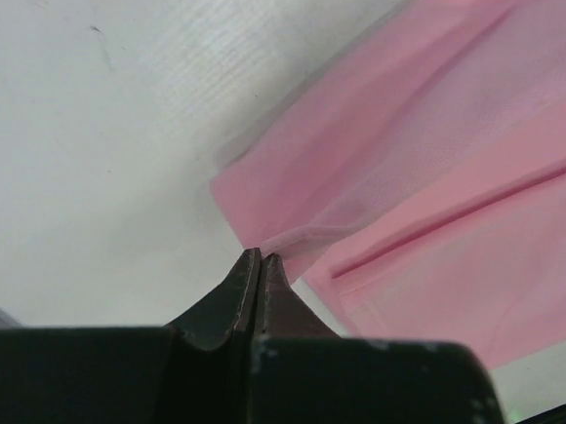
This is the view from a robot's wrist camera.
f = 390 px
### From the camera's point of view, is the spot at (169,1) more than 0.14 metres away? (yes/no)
yes

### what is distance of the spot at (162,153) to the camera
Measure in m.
approximately 0.211 metres

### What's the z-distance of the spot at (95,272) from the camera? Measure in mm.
approximately 246 millimetres

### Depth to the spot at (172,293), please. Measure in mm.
approximately 253 millimetres

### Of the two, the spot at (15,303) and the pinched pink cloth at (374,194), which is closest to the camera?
the pinched pink cloth at (374,194)

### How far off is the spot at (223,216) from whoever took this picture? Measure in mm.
approximately 227 millimetres

